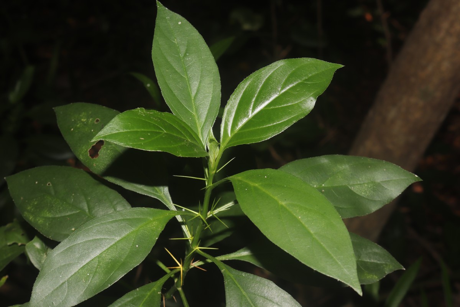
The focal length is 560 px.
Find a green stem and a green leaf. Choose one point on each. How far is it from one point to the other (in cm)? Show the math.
Green stem: at (198, 230), depth ≈ 35.9 cm
Green leaf: at (352, 180), depth ≈ 37.7 cm
Gap across the image ≈ 10.7 cm
Depth gap = 37.7 - 35.9 = 1.8 cm
Distance = √(gap across the image² + depth gap²) = √(10.7² + 1.8²) = 10.9 cm
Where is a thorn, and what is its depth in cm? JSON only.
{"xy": [178, 264], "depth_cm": 40.3}
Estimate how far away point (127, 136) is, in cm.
29.9
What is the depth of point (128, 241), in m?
0.328
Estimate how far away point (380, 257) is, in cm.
39.0
